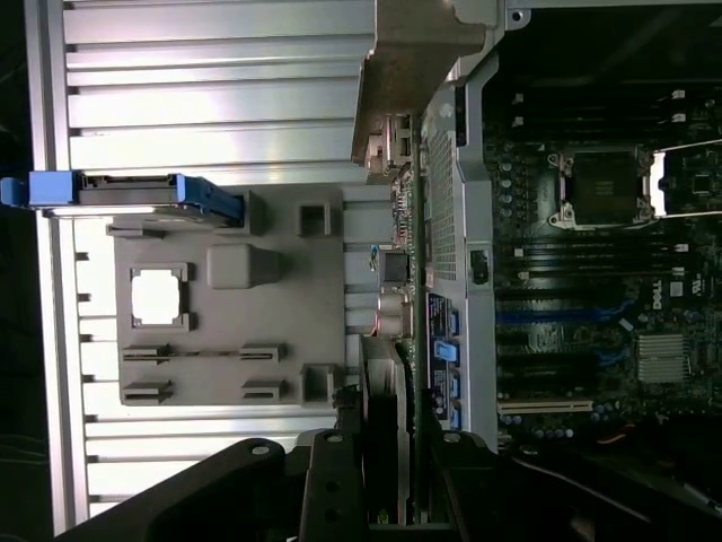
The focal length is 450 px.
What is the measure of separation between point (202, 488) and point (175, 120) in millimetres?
416

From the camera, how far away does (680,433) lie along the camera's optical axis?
0.38 metres

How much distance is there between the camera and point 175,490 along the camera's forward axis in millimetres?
84

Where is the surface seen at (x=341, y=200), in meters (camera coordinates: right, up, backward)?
(-0.018, 0.072, -0.421)

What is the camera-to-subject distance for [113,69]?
42.4 cm

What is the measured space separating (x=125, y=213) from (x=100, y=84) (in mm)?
233

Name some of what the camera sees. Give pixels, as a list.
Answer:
- gpu (407,283)

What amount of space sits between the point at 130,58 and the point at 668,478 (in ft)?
1.96

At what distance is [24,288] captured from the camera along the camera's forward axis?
1.26 m

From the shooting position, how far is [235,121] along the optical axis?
0.42 meters

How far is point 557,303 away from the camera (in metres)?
0.41

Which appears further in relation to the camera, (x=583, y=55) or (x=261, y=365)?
(x=261, y=365)

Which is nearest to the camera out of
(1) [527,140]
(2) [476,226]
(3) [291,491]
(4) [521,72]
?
(3) [291,491]

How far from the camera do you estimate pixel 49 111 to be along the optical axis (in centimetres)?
42.4

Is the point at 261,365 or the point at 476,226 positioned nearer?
the point at 476,226

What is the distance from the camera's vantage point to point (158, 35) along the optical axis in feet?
1.38

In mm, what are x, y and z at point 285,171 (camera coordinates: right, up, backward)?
(-71, 101, -424)

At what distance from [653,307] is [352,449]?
0.41 meters
